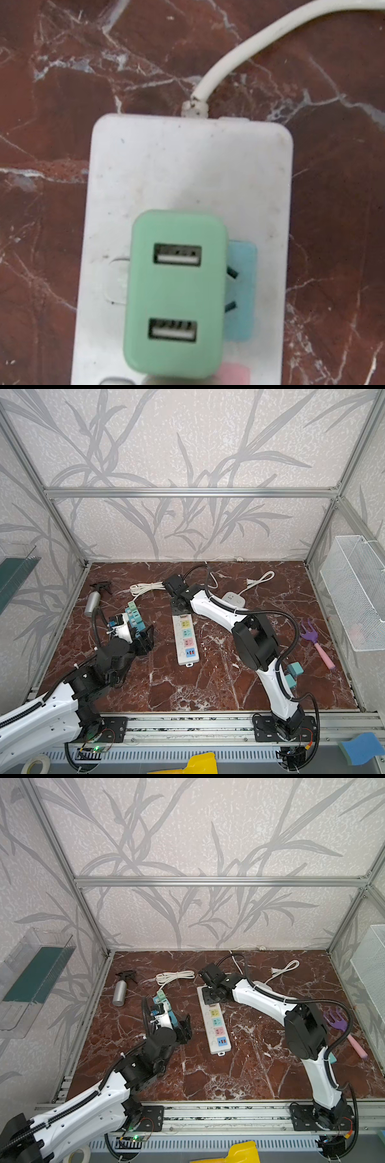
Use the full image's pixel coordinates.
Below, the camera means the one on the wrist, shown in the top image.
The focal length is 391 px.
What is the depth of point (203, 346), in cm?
9.9
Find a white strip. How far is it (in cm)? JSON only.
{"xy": [189, 163], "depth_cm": 14.9}
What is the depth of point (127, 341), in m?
0.10
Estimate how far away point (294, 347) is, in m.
0.17
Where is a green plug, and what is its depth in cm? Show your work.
Pixel: (176, 295)
Edges: (128, 290), (225, 298)
Apparent size = sqrt((225 - 128)**2 + (298 - 290)**2) = 97 px
True size ~ 2.5 cm
Distance from the camera = focal length * true size / apparent size = 391 * 2.5 / 97 = 10.1 cm
